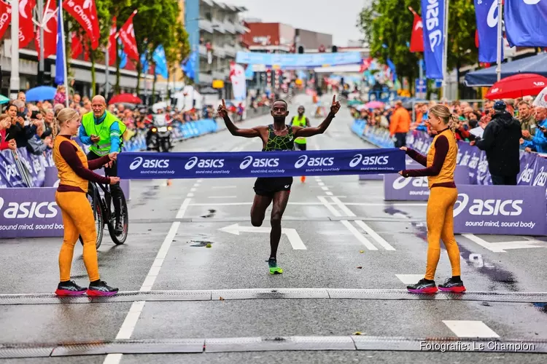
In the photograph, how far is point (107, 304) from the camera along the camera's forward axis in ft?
29.9

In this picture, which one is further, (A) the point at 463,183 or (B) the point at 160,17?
(B) the point at 160,17

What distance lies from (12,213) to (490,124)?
758 cm

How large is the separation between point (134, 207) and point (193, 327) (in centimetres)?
1137

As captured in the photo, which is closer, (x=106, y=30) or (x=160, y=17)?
(x=106, y=30)

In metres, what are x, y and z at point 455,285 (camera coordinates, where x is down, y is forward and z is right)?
(1.02, 9.80, 1.80)

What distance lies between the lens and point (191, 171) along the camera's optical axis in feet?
37.4

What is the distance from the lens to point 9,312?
8781 mm

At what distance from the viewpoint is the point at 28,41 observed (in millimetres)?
30297

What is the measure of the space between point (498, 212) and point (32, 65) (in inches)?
1791

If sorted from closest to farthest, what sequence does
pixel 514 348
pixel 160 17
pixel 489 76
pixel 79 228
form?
1. pixel 514 348
2. pixel 79 228
3. pixel 489 76
4. pixel 160 17

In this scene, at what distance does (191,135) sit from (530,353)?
53.4 meters

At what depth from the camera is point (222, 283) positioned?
10.2 meters

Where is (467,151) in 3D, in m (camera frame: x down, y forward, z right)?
(-0.72, 23.17, 4.54)

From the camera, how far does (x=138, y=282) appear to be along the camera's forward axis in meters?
10.4

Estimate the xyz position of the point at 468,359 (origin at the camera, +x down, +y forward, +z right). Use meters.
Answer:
(1.26, 6.98, 1.37)

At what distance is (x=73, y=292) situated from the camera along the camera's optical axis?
9.58 metres

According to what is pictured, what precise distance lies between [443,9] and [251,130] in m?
19.5

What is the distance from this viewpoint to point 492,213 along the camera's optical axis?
14984 mm

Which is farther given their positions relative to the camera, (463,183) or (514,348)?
(463,183)

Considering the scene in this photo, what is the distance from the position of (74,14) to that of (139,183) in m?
8.56

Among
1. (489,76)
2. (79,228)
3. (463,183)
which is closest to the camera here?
(79,228)

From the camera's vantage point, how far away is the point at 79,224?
31.1 ft
